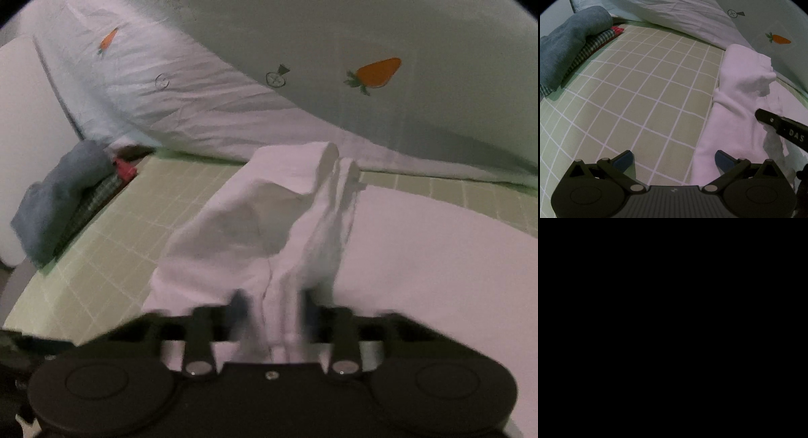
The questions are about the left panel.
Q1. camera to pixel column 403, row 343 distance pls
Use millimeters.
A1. 62

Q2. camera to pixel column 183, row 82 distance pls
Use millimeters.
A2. 288

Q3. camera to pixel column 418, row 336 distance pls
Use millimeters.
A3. 71

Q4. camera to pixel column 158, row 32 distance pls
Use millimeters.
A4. 242

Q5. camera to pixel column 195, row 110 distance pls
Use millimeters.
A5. 314

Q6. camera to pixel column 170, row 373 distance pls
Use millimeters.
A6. 50

